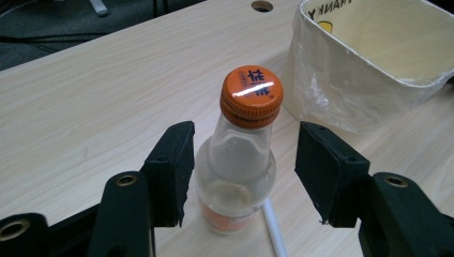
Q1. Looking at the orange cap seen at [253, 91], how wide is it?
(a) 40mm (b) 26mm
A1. (b)

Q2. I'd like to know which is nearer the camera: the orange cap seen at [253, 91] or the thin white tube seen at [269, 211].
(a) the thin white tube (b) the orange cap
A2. (b)

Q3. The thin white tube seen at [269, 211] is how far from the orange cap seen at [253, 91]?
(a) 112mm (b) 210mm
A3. (b)

